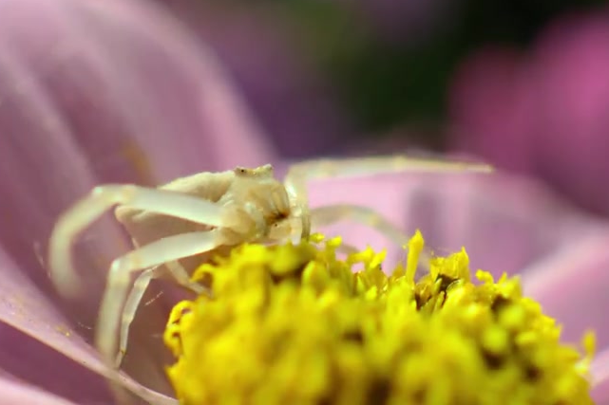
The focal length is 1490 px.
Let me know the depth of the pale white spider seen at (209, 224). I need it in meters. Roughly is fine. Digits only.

0.05

